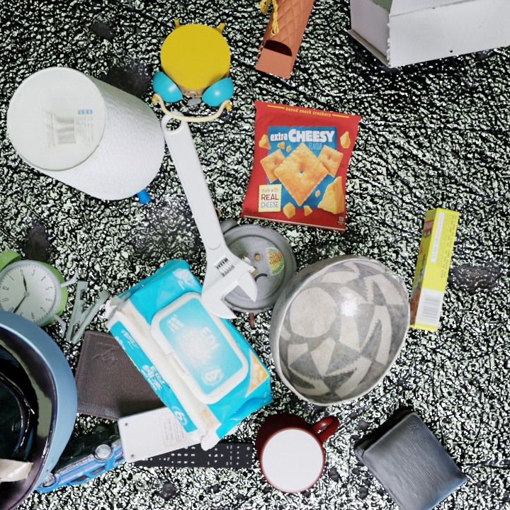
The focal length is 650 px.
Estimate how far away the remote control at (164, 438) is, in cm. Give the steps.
Opposite edges: (122, 450), (198, 431)
Real size parallel to the image plane ≈ 9.1 cm
Apparent size = sqrt((198 - 122)^2 + (450 - 431)^2) = 78 px
Distance = focal length * real size / apparent size = 650 * 9.1 / 78 = 75.8 cm
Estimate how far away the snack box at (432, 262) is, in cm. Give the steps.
Opposite edges: (443, 208), (421, 329)
Real size parallel to the image plane ≈ 15.0 cm
Apparent size = sqrt((443 - 421)^2 + (329 - 208)^2) = 123 px
Distance = focal length * real size / apparent size = 650 * 15.0 / 123 = 79.3 cm
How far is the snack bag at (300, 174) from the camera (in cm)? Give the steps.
Opposite edges: (308, 107), (293, 224)
Real size parallel to the image plane ≈ 14.4 cm
Apparent size = sqrt((308 - 293)^2 + (224 - 107)^2) = 118 px
Distance = focal length * real size / apparent size = 650 * 14.4 / 118 = 79.3 cm
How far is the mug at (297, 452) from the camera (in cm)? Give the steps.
Opposite edges: (257, 432), (335, 431)
Real size parallel to the image plane ≈ 9.0 cm
Apparent size = sqrt((335 - 257)^2 + (432 - 431)^2) = 78 px
Distance = focal length * real size / apparent size = 650 * 9.0 / 78 = 75.0 cm
